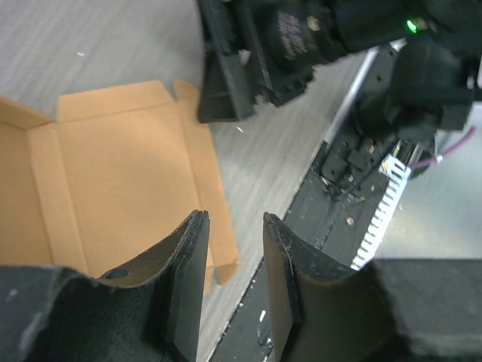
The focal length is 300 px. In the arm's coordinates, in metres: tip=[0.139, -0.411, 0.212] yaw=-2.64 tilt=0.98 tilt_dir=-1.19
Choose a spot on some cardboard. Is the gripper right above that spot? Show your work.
Cardboard: pixel (101, 181)
Where the gripper would land: (207, 214)
Offset right in the picture ≈ -0.116 m
Offset up in the picture ≈ 0.036 m
Picture right, in the arm's axes = (cos(yaw), sin(yaw)) = (cos(-2.64), sin(-2.64)) = (-0.877, -0.481)
Picture up, in the arm's axes = (-sin(yaw), cos(yaw)) = (0.481, -0.877)
Move = offset right · picture right + offset up · picture up = -0.116 · (-0.877, -0.481) + 0.036 · (0.481, -0.877) = (0.119, 0.024) m
New position = tip + move = (0.139, -0.411) + (0.119, 0.024) = (0.258, -0.387) m
Distance to move = √(0.119² + 0.024²) = 0.121 m
Lined up (within 0.02 m)? 0.121 ≥ 0.02, so no
